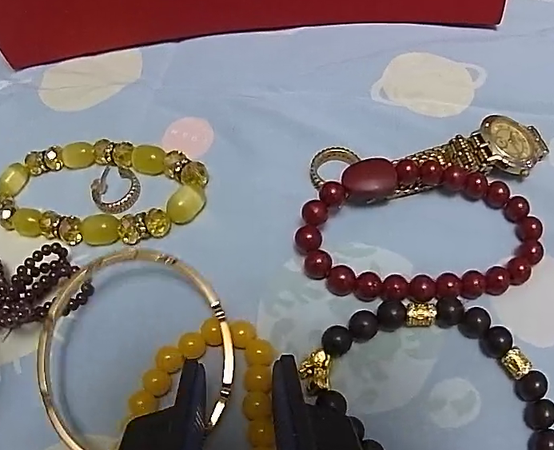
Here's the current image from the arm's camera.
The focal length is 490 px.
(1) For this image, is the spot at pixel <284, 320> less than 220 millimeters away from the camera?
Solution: Yes.
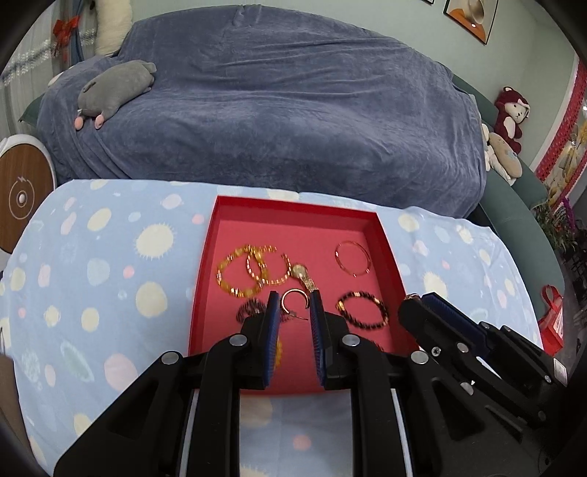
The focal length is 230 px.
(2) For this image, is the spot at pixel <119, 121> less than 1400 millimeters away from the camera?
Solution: Yes.
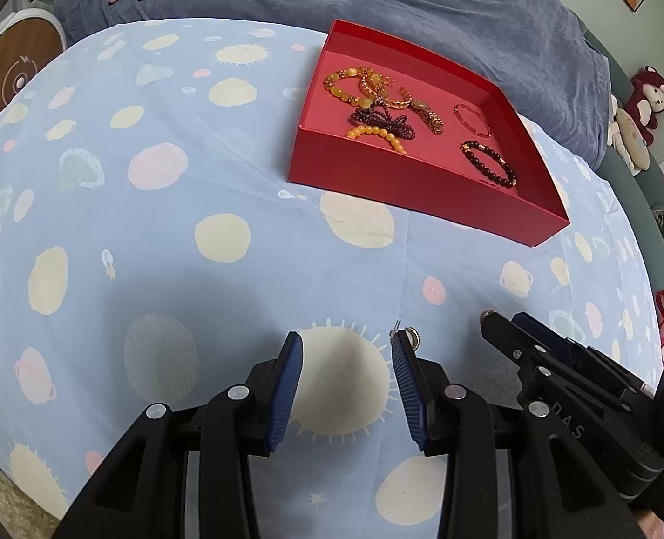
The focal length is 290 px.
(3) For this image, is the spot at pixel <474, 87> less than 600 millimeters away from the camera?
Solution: Yes.
